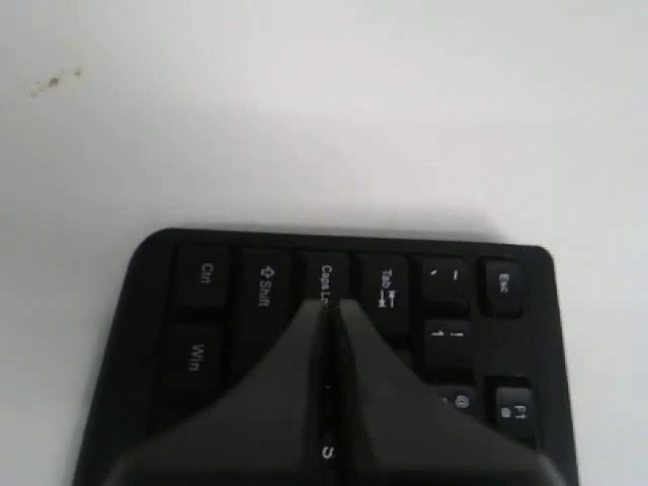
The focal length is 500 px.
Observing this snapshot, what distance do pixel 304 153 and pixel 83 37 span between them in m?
0.099

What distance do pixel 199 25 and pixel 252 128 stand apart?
52 millimetres

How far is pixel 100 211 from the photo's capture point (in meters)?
0.174

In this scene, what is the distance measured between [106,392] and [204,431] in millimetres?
98

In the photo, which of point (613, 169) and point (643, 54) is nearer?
point (613, 169)

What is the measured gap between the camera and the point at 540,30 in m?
0.221

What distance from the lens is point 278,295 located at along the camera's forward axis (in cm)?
15.2

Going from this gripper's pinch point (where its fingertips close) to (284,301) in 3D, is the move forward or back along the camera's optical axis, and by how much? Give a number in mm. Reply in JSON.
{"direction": "forward", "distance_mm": 31}

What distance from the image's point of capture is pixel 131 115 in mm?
188

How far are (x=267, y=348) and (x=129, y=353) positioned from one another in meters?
0.041

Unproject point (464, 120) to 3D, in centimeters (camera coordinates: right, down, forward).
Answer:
(5.7, -4.1, 20.1)

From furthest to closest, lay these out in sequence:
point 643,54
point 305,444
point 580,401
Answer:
point 643,54 > point 580,401 > point 305,444

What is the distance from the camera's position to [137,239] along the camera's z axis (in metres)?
0.172

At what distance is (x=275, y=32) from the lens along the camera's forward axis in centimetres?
20.7

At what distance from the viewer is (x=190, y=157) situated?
18.4cm

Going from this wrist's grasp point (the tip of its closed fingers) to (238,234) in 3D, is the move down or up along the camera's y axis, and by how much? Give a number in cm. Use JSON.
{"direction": "up", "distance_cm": 3.0}

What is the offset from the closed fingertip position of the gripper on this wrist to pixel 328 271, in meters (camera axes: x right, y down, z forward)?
(0.000, -0.018, 0.035)

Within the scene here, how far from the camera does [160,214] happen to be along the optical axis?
0.577 ft

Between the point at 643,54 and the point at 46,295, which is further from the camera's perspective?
the point at 643,54

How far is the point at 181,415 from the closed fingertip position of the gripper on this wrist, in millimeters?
50

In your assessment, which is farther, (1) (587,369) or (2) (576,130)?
(2) (576,130)

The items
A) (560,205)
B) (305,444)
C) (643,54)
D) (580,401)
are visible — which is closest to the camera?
(305,444)

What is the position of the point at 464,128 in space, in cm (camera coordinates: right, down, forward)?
(5.6, -3.8, 20.0)

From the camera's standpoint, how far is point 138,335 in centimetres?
14.9

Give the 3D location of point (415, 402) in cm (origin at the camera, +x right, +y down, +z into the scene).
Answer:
(1.3, 2.6, 7.2)

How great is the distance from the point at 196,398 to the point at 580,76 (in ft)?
0.648

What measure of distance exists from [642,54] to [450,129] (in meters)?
0.101
